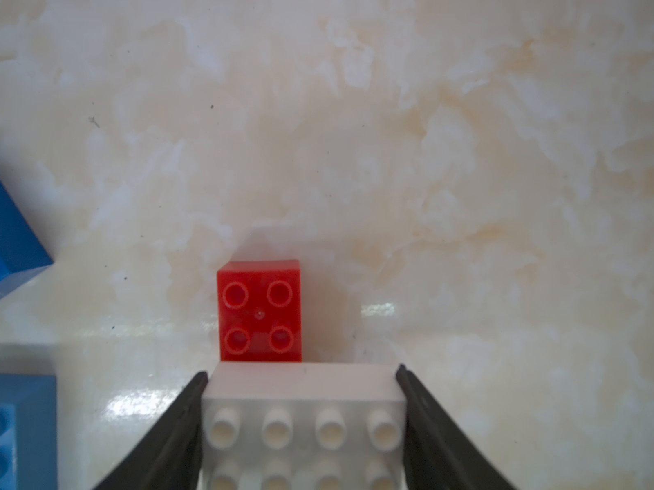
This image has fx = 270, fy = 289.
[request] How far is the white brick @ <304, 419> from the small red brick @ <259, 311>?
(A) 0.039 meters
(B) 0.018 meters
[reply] (A) 0.039 meters
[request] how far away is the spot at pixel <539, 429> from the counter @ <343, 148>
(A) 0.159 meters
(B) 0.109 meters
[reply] (A) 0.159 meters
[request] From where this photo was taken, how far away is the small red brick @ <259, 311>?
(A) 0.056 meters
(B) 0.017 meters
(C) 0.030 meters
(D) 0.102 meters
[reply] (D) 0.102 meters
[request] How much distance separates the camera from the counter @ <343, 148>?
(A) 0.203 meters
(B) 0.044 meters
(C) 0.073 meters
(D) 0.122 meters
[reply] (D) 0.122 meters
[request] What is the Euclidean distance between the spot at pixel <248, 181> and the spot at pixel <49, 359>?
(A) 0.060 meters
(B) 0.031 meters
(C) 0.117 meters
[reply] (C) 0.117 meters
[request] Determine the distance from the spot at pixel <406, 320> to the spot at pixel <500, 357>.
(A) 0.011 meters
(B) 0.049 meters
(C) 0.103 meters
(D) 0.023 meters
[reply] (B) 0.049 meters
